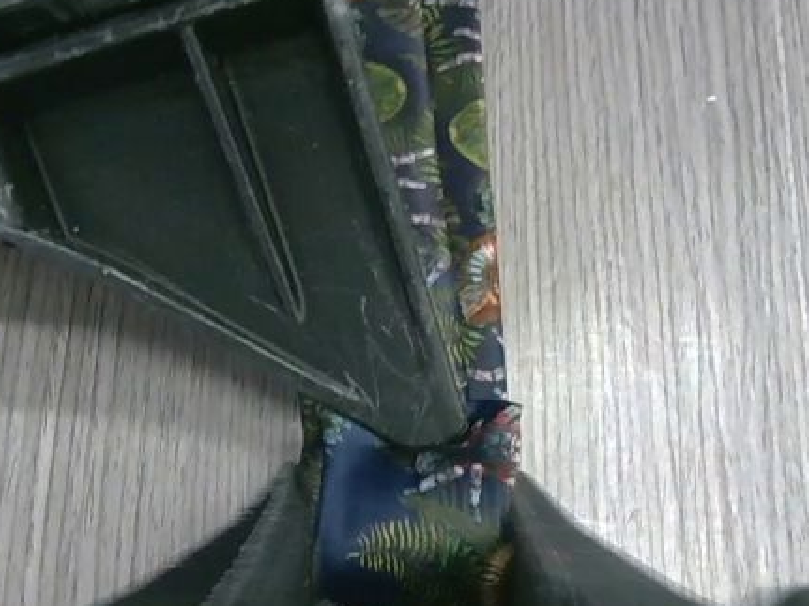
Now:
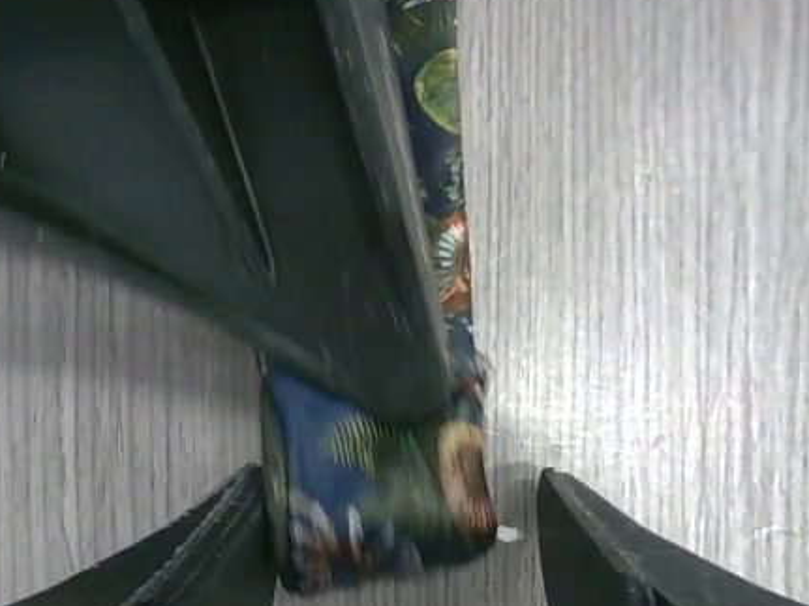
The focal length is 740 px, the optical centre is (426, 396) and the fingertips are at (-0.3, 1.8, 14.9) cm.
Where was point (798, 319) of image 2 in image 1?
[767, 394]
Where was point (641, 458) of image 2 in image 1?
[617, 532]
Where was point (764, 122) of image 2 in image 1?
[715, 216]
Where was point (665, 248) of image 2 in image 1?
[629, 328]
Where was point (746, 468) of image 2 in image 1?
[728, 542]
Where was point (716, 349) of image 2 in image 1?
[686, 422]
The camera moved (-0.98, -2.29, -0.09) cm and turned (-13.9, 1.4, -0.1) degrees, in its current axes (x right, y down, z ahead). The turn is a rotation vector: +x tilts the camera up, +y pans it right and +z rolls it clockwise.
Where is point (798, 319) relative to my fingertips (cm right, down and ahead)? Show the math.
Match in image 1: (767, 394)
Lens distortion: small
Corrected for the turn = (767, 394) rotated by (13.9, -1.4, 0.1) degrees = (755, 212)
Disparity in y = 212 - 319 = -107 px
Pixels from centre = 212 - 396 = -184 px
Depth = (focal length * move down - pixels from centre * move ahead) / disparity = (740 * (-2.29) - (-184) * (-0.09)) / (-107) = (-1694.6 - 16.56) / (-107) = -1711.16 / (-107) = 16.0 cm
Right of the camera = (x - centre x) * depth / focal length = (798 - 426) * 16.0 / 740 = 8.0 cm
Down from the camera = (y - centre y) * depth / focal length = (319 - 396) * 16.0 / 740 = -1.7 cm
From the fingertips = (right, down, depth) - fingertips = (8.0, -1.7, 16.0) - (-0.3, 1.8, 14.9) = (8.3, -3.5, 1.1) cm
Between the fingers? no
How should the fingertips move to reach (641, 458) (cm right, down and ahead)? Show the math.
Match in image 1: (617, 532)
Lens distortion: small
Corrected for the turn = (617, 532) rotated by (13.9, -1.4, 0.1) degrees = (595, 351)
Disparity in y = 351 - 458 = -107 px
Pixels from centre = 351 - 396 = -45 px
Depth = (focal length * move down - pixels from centre * move ahead) / disparity = (740 * (-2.29) - (-45) * (-0.09)) / (-107) = (-1694.6 - 4.05) / (-107) = -1698.65 / (-107) = 15.9 cm
Right of the camera = (x - centre x) * depth / focal length = (641 - 426) * 15.9 / 740 = 4.6 cm
Down from the camera = (y - centre y) * depth / focal length = (458 - 396) * 15.9 / 740 = 1.3 cm
From the fingertips = (right, down, depth) - fingertips = (4.6, 1.3, 15.9) - (-0.3, 1.8, 14.9) = (4.9, -0.5, 1.0) cm
Between the fingers? maybe
